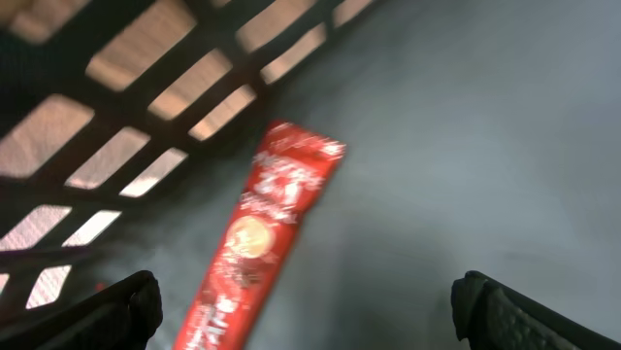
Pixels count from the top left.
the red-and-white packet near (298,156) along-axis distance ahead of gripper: 5.6 centimetres
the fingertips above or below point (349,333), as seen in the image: above
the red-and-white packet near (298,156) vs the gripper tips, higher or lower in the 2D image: higher
